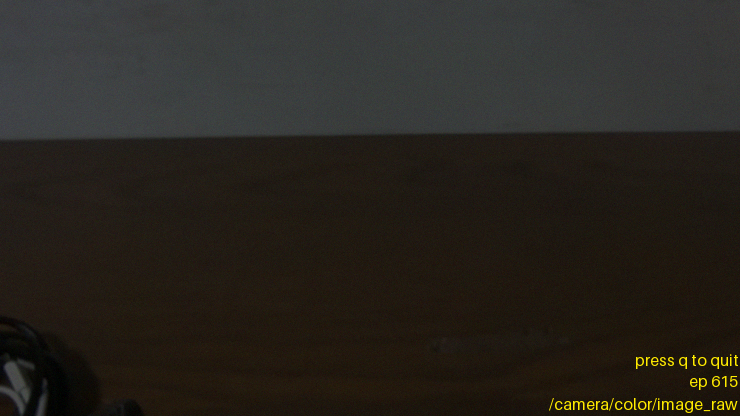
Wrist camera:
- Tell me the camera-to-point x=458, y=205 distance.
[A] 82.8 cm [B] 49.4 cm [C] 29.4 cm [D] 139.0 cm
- B
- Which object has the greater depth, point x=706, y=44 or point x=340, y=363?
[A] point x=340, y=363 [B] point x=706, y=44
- B
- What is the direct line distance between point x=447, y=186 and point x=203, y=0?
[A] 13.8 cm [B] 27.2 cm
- B
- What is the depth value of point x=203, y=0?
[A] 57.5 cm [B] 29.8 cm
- A
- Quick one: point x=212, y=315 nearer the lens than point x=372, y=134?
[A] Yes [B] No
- A
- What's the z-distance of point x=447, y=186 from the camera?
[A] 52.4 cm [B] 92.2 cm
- A
